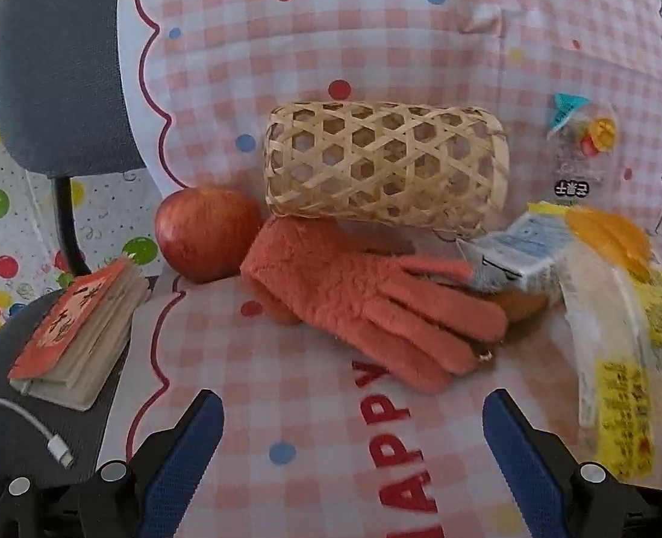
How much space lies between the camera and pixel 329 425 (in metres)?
0.162

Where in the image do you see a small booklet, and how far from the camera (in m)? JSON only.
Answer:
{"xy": [77, 332], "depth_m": 0.173}

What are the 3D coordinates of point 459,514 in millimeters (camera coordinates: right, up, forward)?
(51, -97, 118)

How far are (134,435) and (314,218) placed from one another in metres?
0.159

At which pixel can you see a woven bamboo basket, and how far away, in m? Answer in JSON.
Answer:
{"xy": [384, 167], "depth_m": 0.190}

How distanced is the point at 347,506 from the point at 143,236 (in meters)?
0.437

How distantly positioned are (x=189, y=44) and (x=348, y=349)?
22.8cm

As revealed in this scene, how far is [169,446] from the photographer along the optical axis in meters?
0.079

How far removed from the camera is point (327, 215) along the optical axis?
0.215 metres

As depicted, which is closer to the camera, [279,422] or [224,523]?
[224,523]

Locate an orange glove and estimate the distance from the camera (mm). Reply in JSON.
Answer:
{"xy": [366, 302], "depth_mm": 186}

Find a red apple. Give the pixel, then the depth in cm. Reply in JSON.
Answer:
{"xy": [206, 233], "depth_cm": 24.0}

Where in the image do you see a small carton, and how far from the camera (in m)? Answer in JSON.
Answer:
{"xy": [520, 263], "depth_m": 0.201}

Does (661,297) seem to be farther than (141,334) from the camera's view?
No

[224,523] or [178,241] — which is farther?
[178,241]

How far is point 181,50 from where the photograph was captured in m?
0.212

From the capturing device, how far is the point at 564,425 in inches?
5.58

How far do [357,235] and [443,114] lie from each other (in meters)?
0.094

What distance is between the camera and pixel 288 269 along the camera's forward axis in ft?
0.650

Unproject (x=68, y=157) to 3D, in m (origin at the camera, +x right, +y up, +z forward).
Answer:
(-0.214, 0.095, 0.238)

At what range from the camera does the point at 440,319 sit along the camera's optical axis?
0.572ft

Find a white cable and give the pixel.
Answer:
[58, 449]

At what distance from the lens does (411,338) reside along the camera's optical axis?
168 mm
